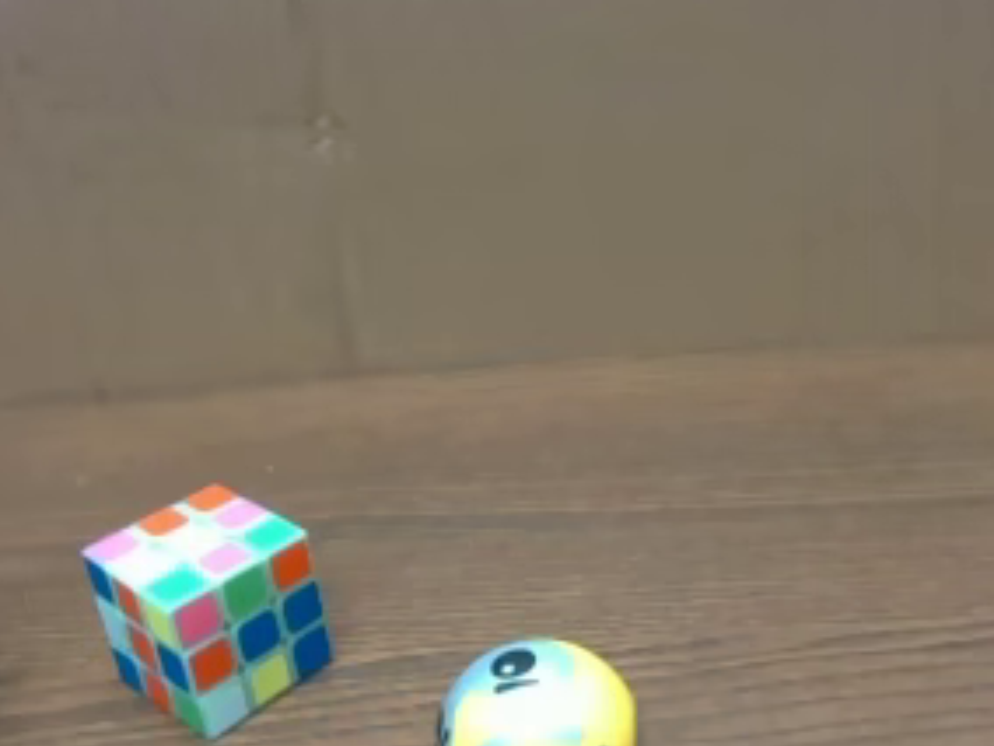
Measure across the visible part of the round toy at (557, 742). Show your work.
True span ≈ 5.4 cm
Edge pixels: (439, 742), (635, 742)
Span in pixels = 635 - 439 = 196 px
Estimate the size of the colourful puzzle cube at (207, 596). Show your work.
True span ≈ 7.7 cm
Edge pixels: (164, 508), (262, 706)
Span in pixels = √((262 - 164)² + (706 - 508)²) = 221 px
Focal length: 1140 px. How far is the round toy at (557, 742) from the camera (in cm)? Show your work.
Distance from the camera = focal length × true span / span in pixels = 1140 × 5.4 / 196 = 31.4 cm
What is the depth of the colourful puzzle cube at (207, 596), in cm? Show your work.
Distance from the camera = focal length × true span / span in pixels = 1140 × 7.7 / 221 = 39.7 cm
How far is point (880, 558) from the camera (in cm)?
44.2
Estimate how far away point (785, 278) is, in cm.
59.9
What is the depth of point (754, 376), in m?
0.590
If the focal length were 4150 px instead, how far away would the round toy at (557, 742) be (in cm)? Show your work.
Distance from the camera = focal length × true span / span in pixels = 4150 × 5.4 / 196 = 114.3 cm
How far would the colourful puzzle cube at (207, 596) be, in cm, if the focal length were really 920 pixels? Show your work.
Distance from the camera = focal length × true span / span in pixels = 920 × 7.7 / 221 = 32.1 cm
